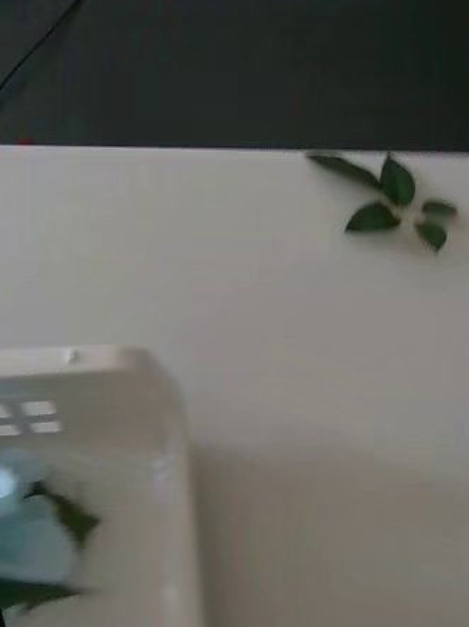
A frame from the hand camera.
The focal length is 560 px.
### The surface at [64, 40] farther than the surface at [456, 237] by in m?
Around 0.92 m

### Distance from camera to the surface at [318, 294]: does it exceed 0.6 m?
No

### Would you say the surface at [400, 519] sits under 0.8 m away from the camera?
Yes

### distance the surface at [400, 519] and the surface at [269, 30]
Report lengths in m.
Around 1.51 m

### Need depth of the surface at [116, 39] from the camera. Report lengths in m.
Around 1.47 m

